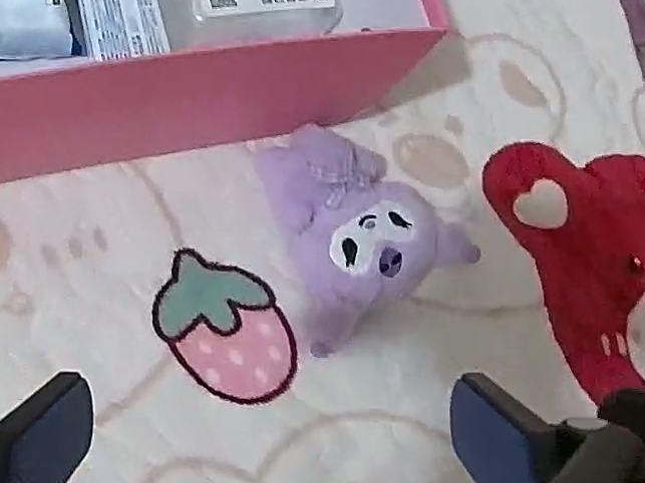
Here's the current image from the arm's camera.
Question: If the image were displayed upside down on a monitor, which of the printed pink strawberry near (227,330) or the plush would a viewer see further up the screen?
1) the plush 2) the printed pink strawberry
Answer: 2) the printed pink strawberry

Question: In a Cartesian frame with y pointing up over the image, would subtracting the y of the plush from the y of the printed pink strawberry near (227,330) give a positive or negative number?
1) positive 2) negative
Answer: 2) negative

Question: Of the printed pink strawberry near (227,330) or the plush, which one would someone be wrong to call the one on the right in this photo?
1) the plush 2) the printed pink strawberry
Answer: 2) the printed pink strawberry

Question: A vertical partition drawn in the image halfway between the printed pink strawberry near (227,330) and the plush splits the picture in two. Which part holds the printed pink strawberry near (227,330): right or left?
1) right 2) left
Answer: 2) left

